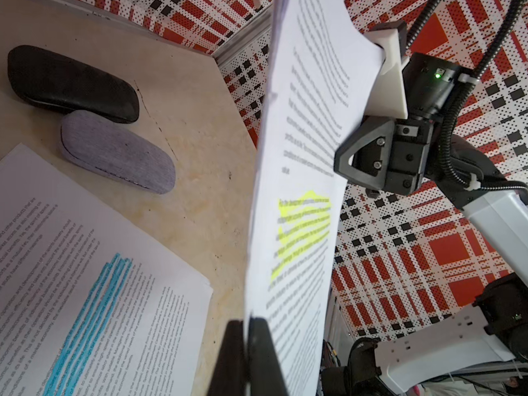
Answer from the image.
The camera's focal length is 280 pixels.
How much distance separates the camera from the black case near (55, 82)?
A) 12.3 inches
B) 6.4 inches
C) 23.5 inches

A

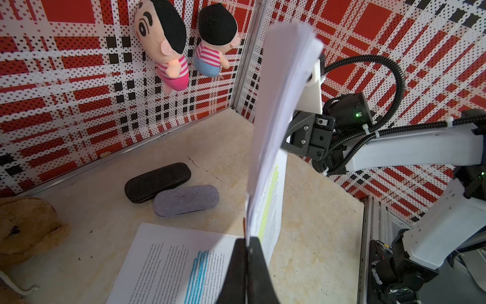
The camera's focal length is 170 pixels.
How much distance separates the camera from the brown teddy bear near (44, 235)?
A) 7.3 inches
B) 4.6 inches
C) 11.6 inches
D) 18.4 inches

C

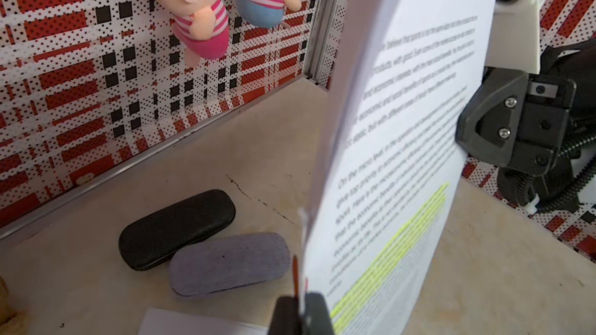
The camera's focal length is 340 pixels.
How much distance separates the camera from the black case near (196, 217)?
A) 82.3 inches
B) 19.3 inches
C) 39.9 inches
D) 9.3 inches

B

